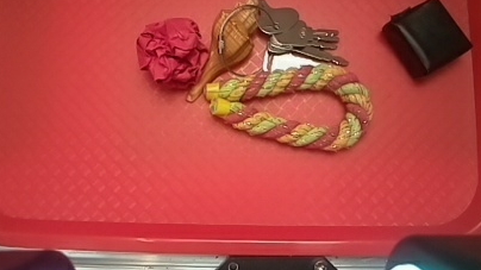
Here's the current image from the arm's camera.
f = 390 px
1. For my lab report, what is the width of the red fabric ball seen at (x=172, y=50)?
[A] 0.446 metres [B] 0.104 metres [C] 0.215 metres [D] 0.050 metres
[D]
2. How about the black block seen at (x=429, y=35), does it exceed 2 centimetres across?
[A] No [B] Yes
[B]
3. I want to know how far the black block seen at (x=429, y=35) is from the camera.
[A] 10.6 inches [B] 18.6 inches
[A]
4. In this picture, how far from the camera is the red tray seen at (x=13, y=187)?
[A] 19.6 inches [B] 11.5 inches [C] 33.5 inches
[B]
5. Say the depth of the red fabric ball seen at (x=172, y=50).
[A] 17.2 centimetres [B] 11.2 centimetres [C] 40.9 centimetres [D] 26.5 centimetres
[D]
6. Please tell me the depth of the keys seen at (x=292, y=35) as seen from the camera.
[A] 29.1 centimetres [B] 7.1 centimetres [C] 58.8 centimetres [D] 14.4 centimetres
[A]
